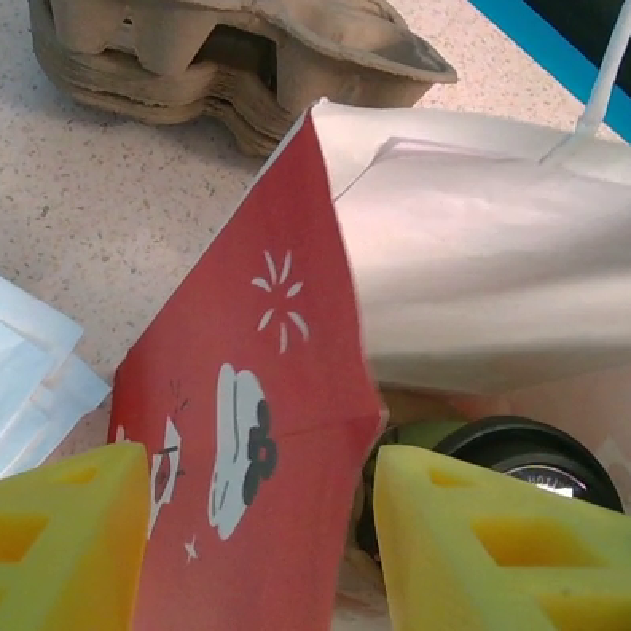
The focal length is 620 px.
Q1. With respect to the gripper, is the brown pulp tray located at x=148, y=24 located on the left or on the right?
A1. Left.

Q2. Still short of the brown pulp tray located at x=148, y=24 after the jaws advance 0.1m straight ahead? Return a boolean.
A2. True

